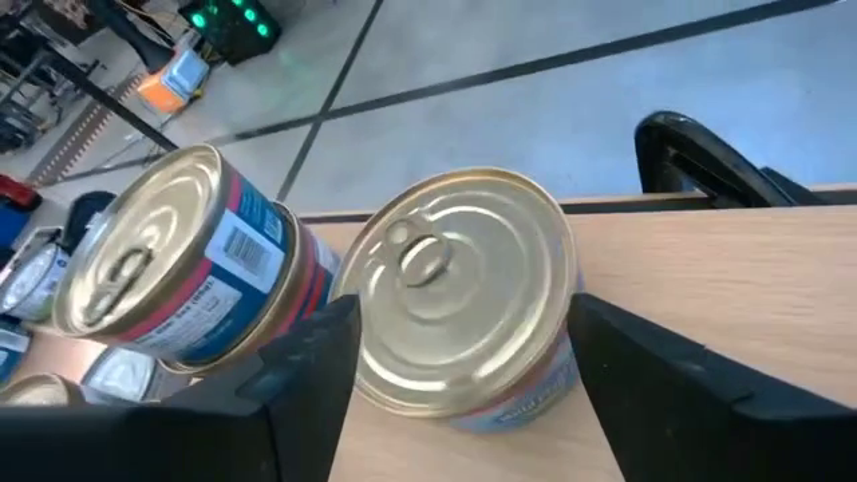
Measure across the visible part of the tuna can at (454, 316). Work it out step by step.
Physical size ≈ 8.7 cm
Endpoints: (454, 173), (454, 425)
Size in the image = 425 - 173 = 252 px
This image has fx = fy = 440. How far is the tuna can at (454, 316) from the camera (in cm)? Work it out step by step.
Distance = focal length × physical size / size in the image = 440 × 8.7 / 252 = 15.2 cm
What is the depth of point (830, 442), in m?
0.05
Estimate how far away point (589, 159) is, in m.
1.10
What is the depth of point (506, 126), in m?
1.32
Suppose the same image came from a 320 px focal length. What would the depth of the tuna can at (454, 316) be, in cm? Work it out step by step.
Distance = focal length × physical size / size in the image = 320 × 8.7 / 252 = 11.0 cm
